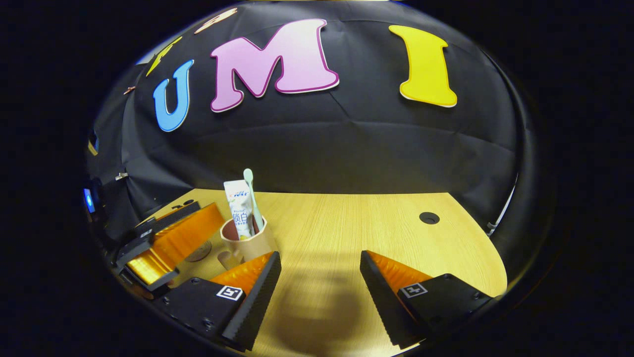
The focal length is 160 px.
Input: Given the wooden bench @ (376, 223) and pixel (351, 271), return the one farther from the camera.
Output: The wooden bench @ (376, 223).
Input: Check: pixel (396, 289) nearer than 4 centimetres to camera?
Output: No.
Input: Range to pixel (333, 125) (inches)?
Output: About 14.2 inches.
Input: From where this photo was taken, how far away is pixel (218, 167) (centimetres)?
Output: About 51.1 centimetres.
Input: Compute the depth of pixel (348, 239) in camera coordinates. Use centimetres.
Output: About 29.7 centimetres.
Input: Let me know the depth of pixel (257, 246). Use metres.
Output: About 0.211 metres.
